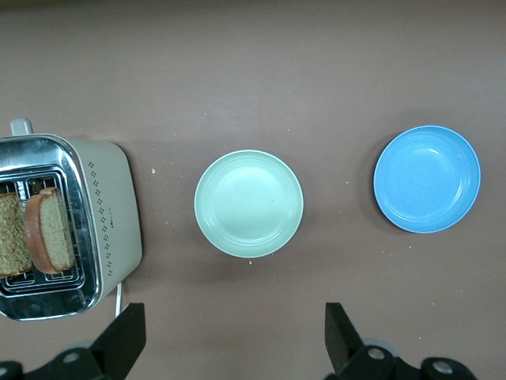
Prompt: Real-world size check: is the blue plate seen at x=428, y=174 or the bread slice seen at x=46, y=225 larger?
Response: The blue plate

Prompt: The gripper's maximum opening is 3.5 inches. Is the green plate seen at x=248, y=194 narrow enough to go between the fingers? Reply YES or NO.
Response: NO

Prompt: Seen from the wrist camera, is moving the blue plate seen at x=428, y=174 toward the bread slice seen at x=46, y=225 a move to the right or to the left?
Response: Left

Prompt: If the robot picked up the blue plate seen at x=428, y=174, would it need to carry it left or right to reach the green plate seen at x=248, y=194?
Response: Left

